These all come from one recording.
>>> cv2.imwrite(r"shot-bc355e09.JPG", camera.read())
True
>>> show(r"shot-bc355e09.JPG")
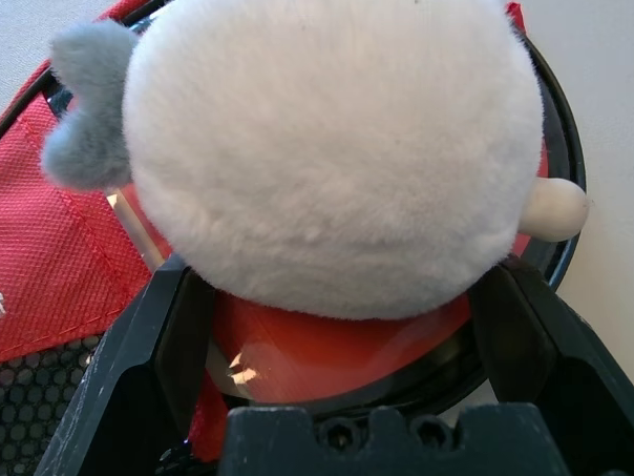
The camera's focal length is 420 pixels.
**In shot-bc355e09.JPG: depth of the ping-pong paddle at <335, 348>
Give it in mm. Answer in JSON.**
{"answer_mm": 109}

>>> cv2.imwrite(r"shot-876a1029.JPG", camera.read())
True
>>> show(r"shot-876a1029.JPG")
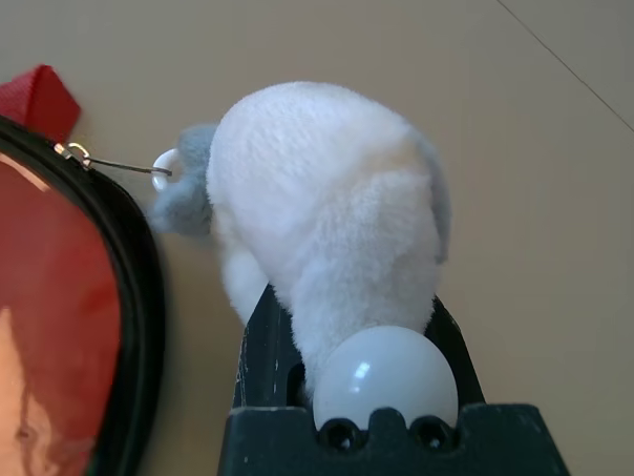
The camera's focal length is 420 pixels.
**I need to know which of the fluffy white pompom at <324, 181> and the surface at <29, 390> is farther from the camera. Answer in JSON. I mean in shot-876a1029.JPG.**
{"answer": "surface at <29, 390>"}

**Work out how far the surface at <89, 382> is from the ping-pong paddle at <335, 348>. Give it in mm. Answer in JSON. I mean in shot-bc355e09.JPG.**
{"answer_mm": 60}

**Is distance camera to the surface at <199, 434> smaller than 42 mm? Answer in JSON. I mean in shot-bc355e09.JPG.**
{"answer": false}

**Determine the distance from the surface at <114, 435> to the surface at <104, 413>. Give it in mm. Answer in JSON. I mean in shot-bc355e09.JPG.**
{"answer_mm": 5}

